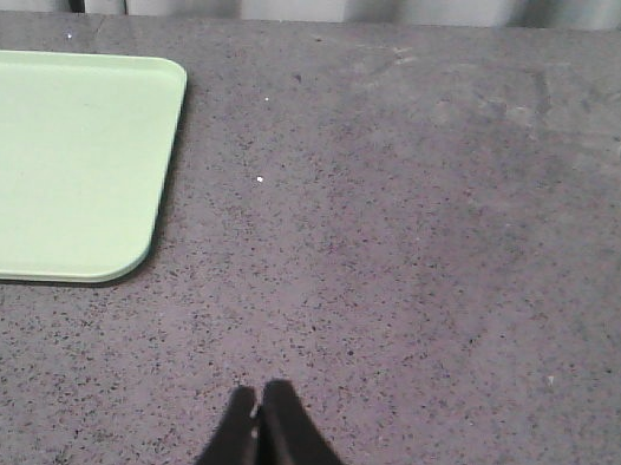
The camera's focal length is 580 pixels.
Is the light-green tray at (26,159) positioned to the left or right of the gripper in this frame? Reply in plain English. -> From the hand's current position, the light-green tray is to the left.
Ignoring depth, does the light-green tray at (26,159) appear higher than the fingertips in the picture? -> Yes.
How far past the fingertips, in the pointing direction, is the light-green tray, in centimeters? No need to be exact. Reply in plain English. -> The forward distance from the fingertips along the approach axis to the light-green tray is 35 centimetres.
